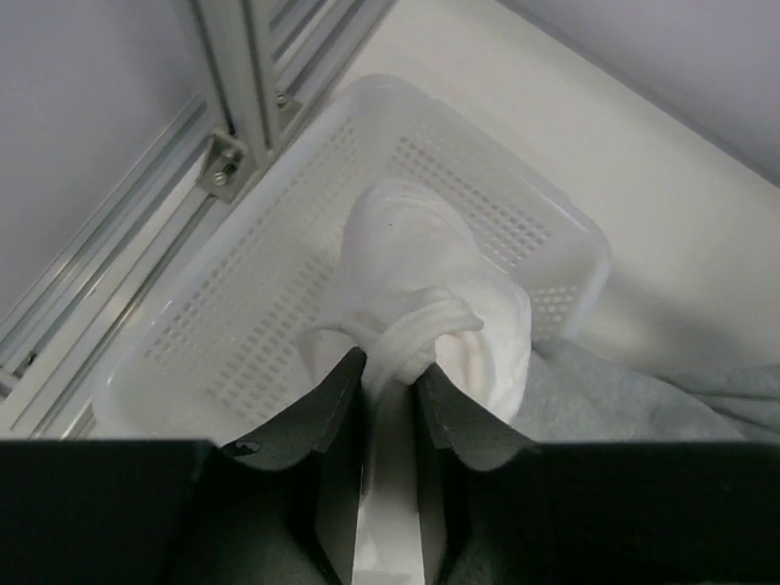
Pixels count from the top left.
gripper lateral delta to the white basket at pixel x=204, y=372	6.3 in to the left
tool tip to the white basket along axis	5.1 in
